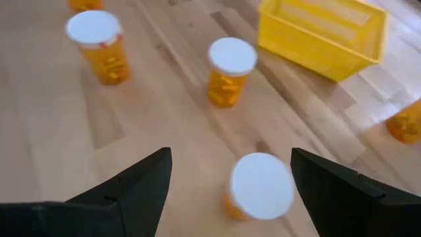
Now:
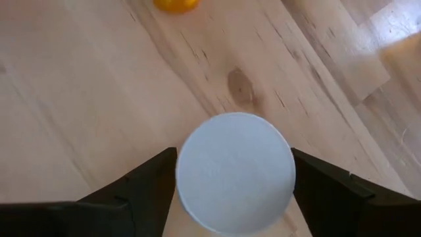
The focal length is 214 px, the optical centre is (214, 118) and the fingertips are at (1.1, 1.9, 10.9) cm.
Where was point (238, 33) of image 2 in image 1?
[261, 120]
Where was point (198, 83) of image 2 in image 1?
[237, 148]
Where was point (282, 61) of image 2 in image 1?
[289, 136]
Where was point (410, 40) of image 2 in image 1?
[374, 126]
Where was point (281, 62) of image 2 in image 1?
[289, 137]
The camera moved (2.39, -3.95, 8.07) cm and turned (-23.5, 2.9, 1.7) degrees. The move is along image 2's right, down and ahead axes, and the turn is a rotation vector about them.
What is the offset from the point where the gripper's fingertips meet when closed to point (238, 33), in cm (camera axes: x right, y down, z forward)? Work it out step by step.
Same point in image 1: (261, 120)
Lens distortion: small
Corrected for the turn = (261, 120) rotated by (23.5, -2.9, -1.7) degrees = (252, 26)
Disparity in x = 252 − 238 = 14 px
Pixels from centre = 252 − 214 = 38 px
Depth = (focal length × move right − pixels from centre × move ahead) ÷ disparity = (214 × 2.39 − 38 × 8.07) ÷ 14 = (511.46 − 306.66) ÷ 14 = 204.8 ÷ 14 = 14.6 cm
Right of the camera = (x − centre x) × depth ÷ focal length = (238 − 214) × 14.6 ÷ 214 = 1.6 cm
Down from the camera = (y − centre y) × depth ÷ focal length = (33 − 118) × 14.6 ÷ 214 = -5.8 cm
Offset = (right, down, depth) − fingertips = (1.6, -5.8, 14.6) − (1.1, 1.9, 10.9) = (0.5, -7.7, 3.7) cm
Would closing now pinch that exact spot? no
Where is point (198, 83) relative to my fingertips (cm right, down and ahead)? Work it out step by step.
Same point in image 1: (237, 148)
Lens distortion: small
Corrected for the turn = (237, 148) rotated by (23.5, -2.9, -1.7) degrees = (226, 58)
Disparity in x = 226 − 198 = 28 px
Pixels from centre = 226 − 214 = 12 px
Depth = (focal length × move right − pixels from centre × move ahead) ÷ disparity = (214 × 2.39 − 12 × 8.07) ÷ 28 = (511.46 − 96.84) ÷ 28 = 414.62 ÷ 28 = 14.8 cm
Right of the camera = (x − centre x) × depth ÷ focal length = (198 − 214) × 14.8 ÷ 214 = -1.1 cm
Down from the camera = (y − centre y) × depth ÷ focal length = (83 − 118) × 14.8 ÷ 214 = -2.4 cm
Offset = (right, down, depth) − fingertips = (-1.1, -2.4, 14.8) − (1.1, 1.9, 10.9) = (-2.2, -4.3, 3.9) cm
Would closing now pinch that exact spot? no
